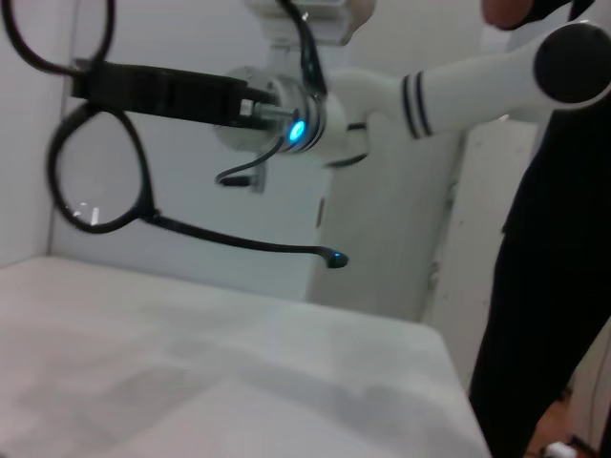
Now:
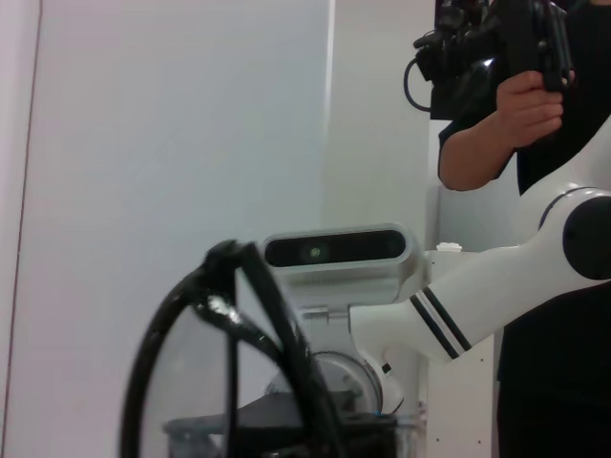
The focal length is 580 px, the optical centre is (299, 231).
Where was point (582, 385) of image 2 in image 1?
[578, 244]
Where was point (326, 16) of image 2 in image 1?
out of view
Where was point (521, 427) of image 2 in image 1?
[515, 279]
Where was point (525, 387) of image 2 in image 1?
[525, 243]
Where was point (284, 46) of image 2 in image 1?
out of view
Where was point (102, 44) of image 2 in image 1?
out of view
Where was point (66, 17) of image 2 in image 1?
out of view
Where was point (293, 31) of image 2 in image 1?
out of view
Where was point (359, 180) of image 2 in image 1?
[408, 37]
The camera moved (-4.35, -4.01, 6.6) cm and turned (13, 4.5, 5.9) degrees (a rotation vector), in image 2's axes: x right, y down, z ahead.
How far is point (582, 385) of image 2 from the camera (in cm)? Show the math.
Same point in image 1: (578, 244)
Lens distortion: small
Corrected for the turn = (578, 244) rotated by (-13, -4.5, -5.9) degrees = (537, 349)
Parallax in x = 537 − 582 = -45 px
Pixels from centre = 537 − 299 = 238 px
Depth = (focal length × move right − pixels from centre × move ahead) / parallax = (580 × (-4.35) − 238 × 6.6) / (-45) = (-2523 − 1570.8) / (-45) = -4093.8 / (-45) = 91.0 cm
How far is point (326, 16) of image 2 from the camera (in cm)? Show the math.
Same point in image 1: out of view, so can't triangulate
Estimated depth ≈ 78.4 cm
